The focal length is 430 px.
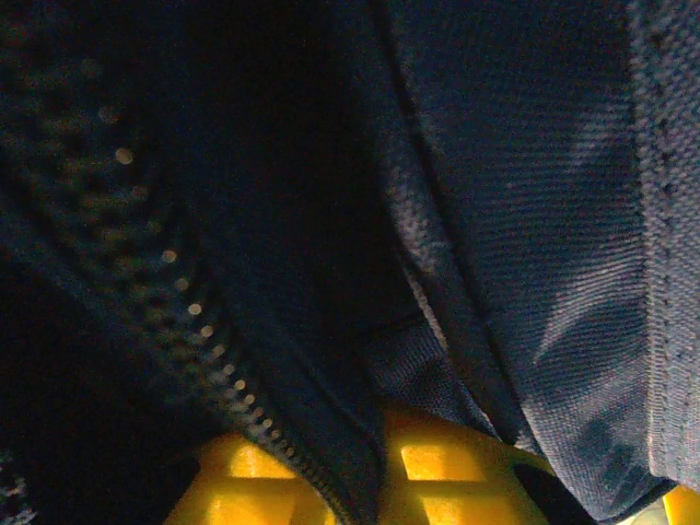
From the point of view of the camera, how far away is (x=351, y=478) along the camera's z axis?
2.69 inches

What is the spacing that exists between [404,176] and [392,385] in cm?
4.7

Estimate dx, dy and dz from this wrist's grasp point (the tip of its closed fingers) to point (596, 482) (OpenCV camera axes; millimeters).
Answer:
(66, 26, 22)

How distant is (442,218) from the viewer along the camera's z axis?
65 millimetres

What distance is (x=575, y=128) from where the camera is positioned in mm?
65

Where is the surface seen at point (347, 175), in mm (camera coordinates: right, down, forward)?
(0, -14, 69)

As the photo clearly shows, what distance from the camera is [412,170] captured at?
0.198ft

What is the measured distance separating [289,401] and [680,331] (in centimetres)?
8.1

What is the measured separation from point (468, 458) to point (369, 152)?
0.167 feet

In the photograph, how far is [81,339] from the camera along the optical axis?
0.225 feet

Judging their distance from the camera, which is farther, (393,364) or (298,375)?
(393,364)

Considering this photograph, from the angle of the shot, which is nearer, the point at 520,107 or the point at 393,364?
the point at 520,107

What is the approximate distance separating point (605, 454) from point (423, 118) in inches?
4.10

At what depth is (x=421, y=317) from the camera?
0.09 metres

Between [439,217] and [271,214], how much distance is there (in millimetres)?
25

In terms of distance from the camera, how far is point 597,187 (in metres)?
0.07

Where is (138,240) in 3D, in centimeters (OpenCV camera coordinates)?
(-2.5, -0.3, 4.9)

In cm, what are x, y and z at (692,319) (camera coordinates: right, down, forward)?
(6.8, 1.2, 8.4)

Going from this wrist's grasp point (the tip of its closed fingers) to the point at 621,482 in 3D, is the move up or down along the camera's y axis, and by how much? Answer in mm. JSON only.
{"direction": "down", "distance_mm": 30}

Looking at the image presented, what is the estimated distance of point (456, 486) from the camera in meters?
0.06

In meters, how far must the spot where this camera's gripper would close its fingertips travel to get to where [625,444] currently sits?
0.08

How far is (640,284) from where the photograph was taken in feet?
0.27

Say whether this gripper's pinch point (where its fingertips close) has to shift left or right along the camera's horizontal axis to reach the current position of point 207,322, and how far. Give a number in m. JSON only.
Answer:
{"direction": "left", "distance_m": 0.019}

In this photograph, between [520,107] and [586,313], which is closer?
[520,107]
